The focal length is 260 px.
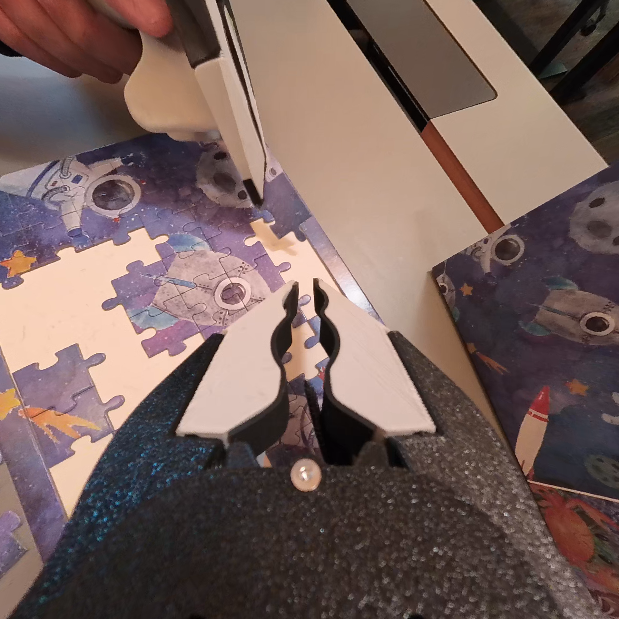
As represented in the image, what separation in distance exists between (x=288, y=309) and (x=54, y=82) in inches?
9.96

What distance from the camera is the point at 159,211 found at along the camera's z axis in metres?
0.176

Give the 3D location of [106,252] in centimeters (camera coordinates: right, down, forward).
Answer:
(-12.8, -3.6, 16.4)

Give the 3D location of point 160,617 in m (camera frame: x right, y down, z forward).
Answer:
(-0.021, 0.043, 0.036)

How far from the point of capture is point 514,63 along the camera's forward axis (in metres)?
0.280

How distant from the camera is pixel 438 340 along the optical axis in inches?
7.20

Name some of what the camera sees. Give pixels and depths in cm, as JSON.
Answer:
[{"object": "box lid", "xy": [552, 318], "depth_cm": 13.7}, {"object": "puzzle", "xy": [201, 284], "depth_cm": 16.8}, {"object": "desk", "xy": [351, 167], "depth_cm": 21.1}]

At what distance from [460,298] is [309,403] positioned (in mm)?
125

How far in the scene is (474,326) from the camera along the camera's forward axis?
0.572ft

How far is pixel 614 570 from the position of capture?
13.5cm

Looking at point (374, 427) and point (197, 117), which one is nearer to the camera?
point (374, 427)

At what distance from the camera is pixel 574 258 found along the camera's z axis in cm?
12.6

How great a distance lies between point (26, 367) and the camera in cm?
14.1

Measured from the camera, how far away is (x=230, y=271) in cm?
17.3

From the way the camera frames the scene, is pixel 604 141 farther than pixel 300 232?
Yes

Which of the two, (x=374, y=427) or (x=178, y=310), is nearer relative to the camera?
(x=374, y=427)

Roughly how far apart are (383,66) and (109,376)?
353 mm

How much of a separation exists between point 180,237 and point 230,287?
49 millimetres
